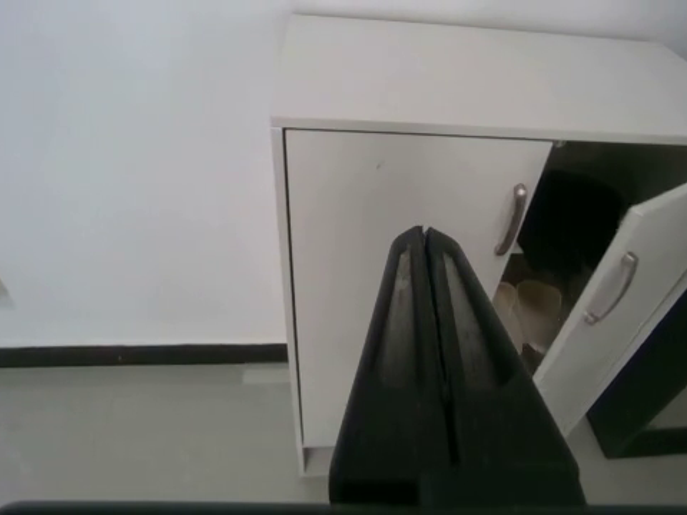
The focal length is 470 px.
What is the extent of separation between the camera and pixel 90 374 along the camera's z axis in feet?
3.61

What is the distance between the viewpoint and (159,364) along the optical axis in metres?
1.12

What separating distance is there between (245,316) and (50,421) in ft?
1.51

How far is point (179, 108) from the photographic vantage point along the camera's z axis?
2.300 feet

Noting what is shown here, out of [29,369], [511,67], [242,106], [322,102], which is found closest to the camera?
[322,102]

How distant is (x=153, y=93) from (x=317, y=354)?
43.2cm

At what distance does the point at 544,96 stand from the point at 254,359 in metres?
0.88

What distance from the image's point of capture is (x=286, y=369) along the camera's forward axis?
1.12 meters

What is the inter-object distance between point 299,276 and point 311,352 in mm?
149

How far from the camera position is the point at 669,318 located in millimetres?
778

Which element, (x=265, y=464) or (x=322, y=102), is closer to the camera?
(x=322, y=102)

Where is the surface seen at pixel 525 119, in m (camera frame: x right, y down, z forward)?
(0.169, -0.128, 0.421)

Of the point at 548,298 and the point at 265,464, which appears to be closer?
the point at 548,298

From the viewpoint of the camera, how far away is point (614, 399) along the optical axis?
938 millimetres

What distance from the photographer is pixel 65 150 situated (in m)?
0.75

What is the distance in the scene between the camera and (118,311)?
1.00 meters

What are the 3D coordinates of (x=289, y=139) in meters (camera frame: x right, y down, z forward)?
(-0.044, -0.099, 0.399)
